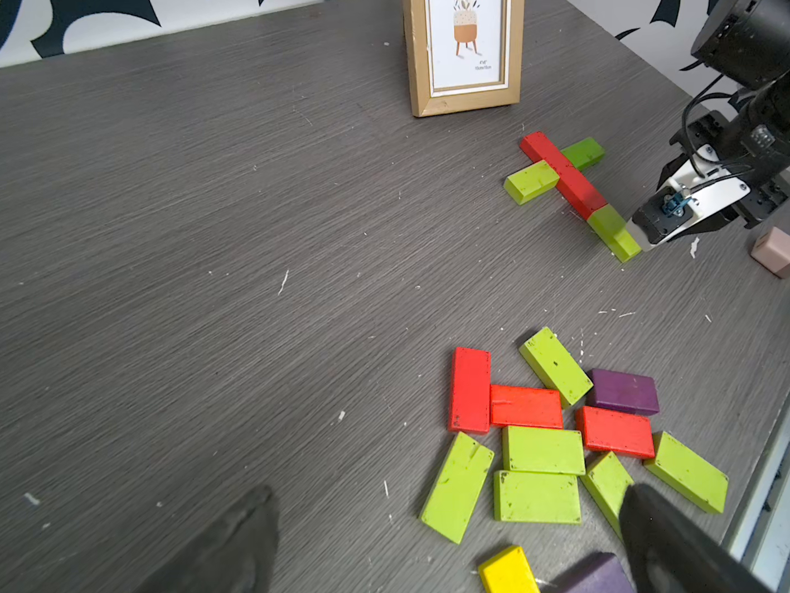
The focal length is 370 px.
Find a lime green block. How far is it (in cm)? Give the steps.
Pixel: (688, 473)
Edge pixels: (676, 490), (700, 457)
Size in pixels = sqrt((700 - 676)**2 + (490 - 457)**2) = 41 px
Real size ~ 3.3 cm
Distance from the camera = focal length * real size / size in pixels = 370 * 3.3 / 41 = 29.8 cm
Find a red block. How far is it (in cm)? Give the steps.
Pixel: (614, 432)
Edge pixels: (576, 426), (652, 439)
Size in pixels = sqrt((652 - 576)**2 + (439 - 426)**2) = 77 px
Real size ~ 6.3 cm
Distance from the camera = focal length * real size / size in pixels = 370 * 6.3 / 77 = 30.3 cm
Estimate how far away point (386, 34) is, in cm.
51.5
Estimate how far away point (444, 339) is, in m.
0.318
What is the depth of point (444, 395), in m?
0.295
